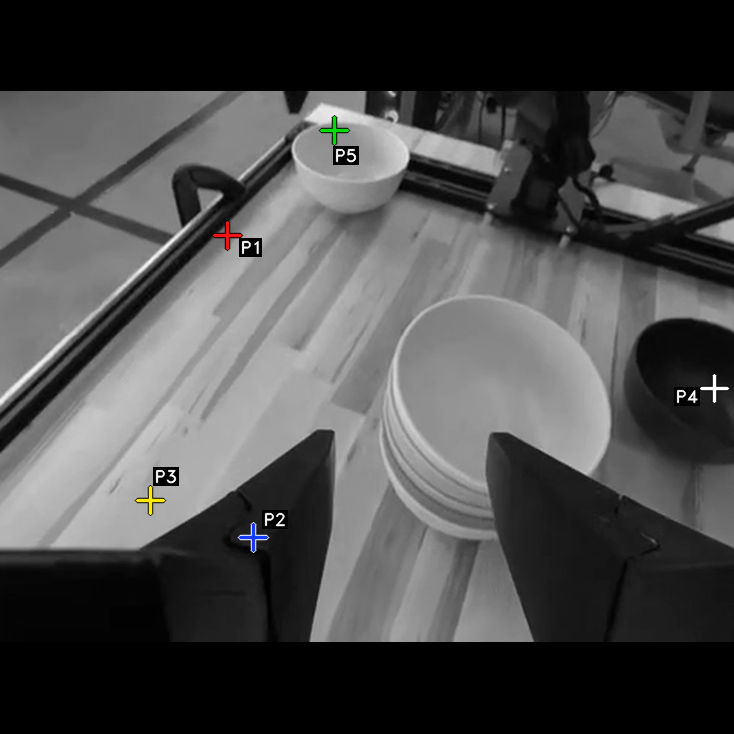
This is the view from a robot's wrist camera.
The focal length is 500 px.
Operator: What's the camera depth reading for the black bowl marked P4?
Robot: 19.5 inches.
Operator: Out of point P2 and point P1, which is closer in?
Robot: Point P2.
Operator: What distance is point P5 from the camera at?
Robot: 26.9 inches.
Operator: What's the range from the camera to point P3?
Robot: 16.3 inches.
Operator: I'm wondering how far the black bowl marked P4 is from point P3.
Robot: 21.6 inches.
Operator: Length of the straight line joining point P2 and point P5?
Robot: 28.0 inches.
